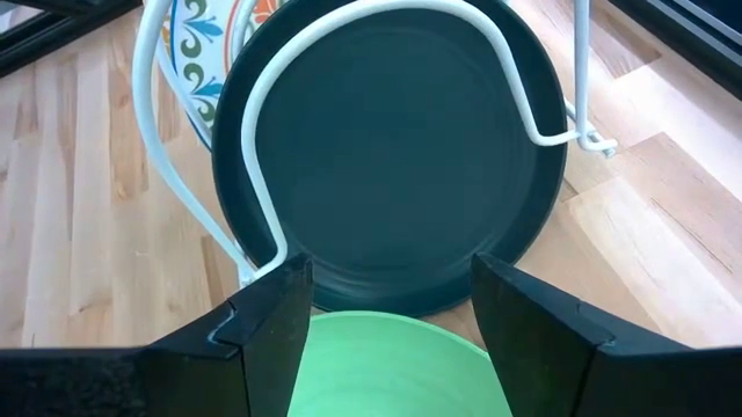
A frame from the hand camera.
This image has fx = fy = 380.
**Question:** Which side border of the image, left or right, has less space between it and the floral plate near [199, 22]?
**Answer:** left

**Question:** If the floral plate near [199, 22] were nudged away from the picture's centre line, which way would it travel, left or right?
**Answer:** left

